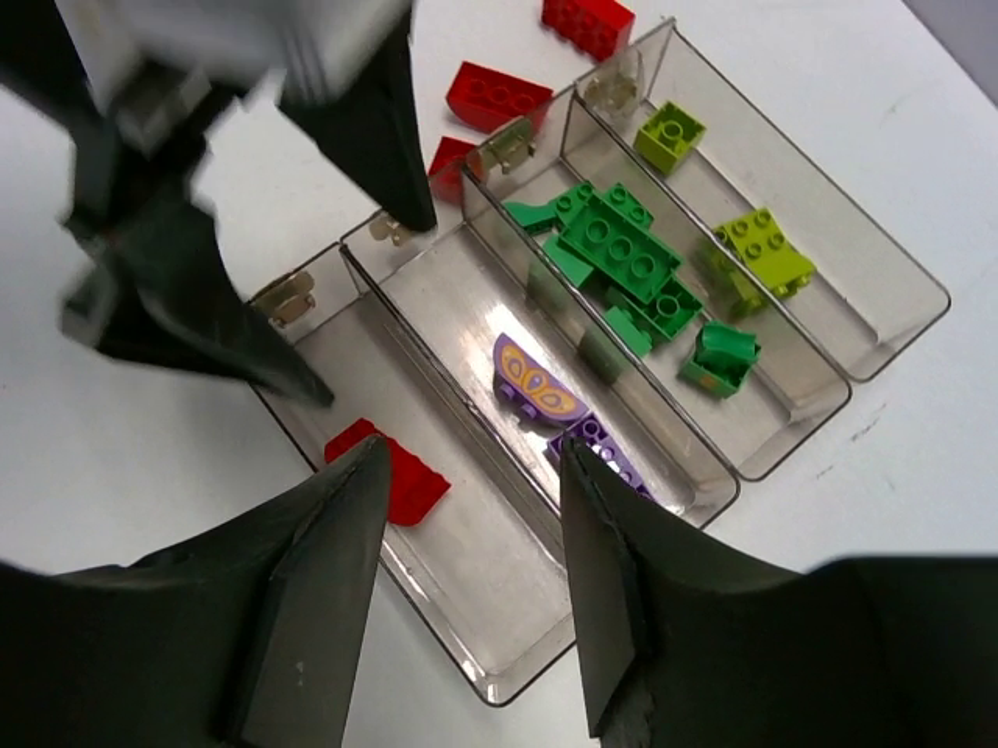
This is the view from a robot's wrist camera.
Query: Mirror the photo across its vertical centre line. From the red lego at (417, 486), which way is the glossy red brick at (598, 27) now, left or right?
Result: left
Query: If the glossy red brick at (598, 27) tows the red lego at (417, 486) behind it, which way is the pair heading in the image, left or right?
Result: right
